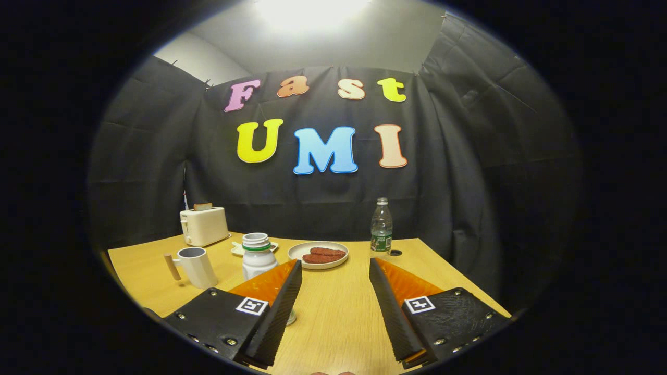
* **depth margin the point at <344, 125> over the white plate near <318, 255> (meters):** 0.349
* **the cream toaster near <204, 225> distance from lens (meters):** 0.538
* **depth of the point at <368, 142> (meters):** 0.868
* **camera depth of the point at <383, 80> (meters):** 0.870
